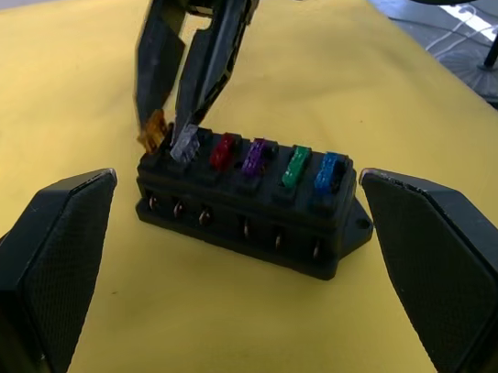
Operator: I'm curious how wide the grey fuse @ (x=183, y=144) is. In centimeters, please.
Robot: about 1.0 cm
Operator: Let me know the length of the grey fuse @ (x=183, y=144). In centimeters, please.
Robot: about 1.8 cm
